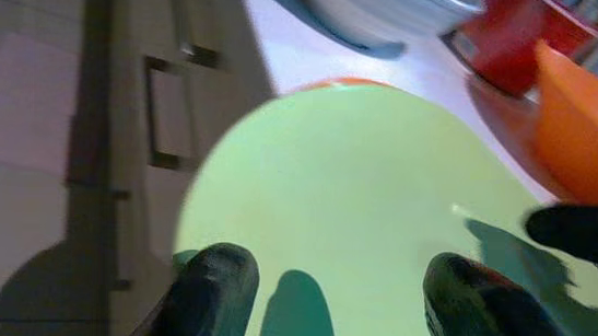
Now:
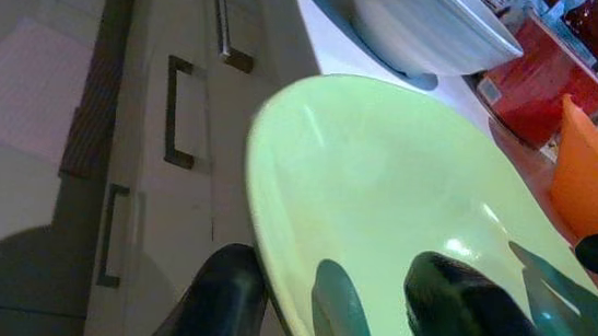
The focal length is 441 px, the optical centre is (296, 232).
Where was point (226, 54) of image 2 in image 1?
[190, 53]
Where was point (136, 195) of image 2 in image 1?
[135, 198]
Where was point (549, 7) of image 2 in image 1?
out of view
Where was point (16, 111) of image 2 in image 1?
[14, 128]
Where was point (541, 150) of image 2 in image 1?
[526, 96]
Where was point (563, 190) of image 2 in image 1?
[546, 143]
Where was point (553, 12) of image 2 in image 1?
out of view
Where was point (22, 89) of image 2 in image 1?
[16, 105]
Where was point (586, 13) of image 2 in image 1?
out of view
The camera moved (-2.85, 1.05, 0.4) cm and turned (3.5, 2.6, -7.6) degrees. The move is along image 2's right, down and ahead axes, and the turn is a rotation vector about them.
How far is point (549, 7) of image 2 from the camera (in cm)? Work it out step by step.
Same point in image 1: out of view, so can't triangulate
Depth ≈ 46.7 cm
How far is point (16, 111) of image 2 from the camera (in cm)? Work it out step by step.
Same point in image 1: (14, 128)
Lens distortion: small
Without the rotation = (14, 128) rotated by (-3.5, -2.6, 7.6) degrees = (5, 115)
Disparity in x = 5 - 16 = -11 px
Pixels from centre = 5 - 296 = -291 px
Depth = (focal length · move right - pixels from centre · move ahead) / disparity = (441 · (-2.85) - (-291) · 0.4) / (-11) = (-1256.85 - (-116.4)) / (-11) = -1140.45 / (-11) = 103.7 cm
